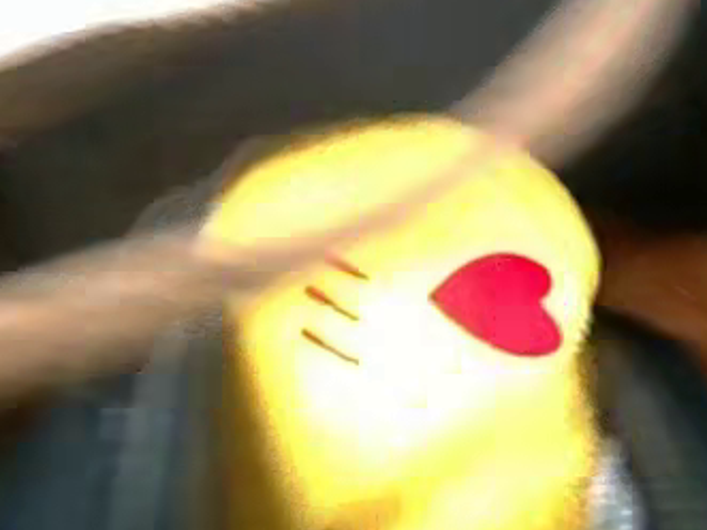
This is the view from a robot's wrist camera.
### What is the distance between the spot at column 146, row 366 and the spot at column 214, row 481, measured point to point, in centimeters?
approx 1.3 cm

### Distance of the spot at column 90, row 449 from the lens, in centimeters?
About 6.7 cm.

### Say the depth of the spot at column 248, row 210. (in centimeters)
I'd estimate 8.6 cm.

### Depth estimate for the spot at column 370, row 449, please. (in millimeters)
It's 76 mm away.

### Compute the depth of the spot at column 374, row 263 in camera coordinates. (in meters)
That's 0.082 m.

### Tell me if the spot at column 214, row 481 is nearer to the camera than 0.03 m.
no

